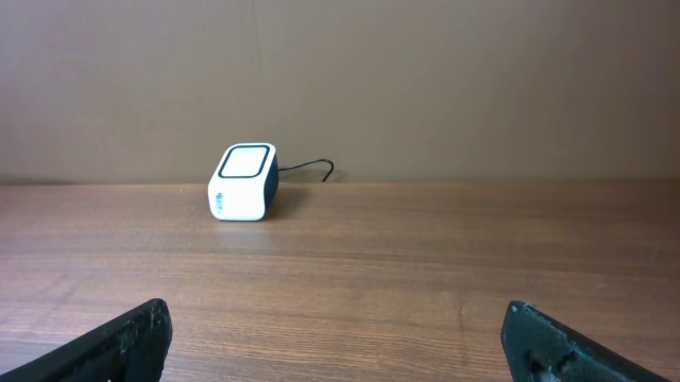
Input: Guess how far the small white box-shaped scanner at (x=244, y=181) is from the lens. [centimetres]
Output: 51.4 centimetres
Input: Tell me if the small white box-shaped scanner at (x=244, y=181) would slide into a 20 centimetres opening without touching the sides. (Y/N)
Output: Y
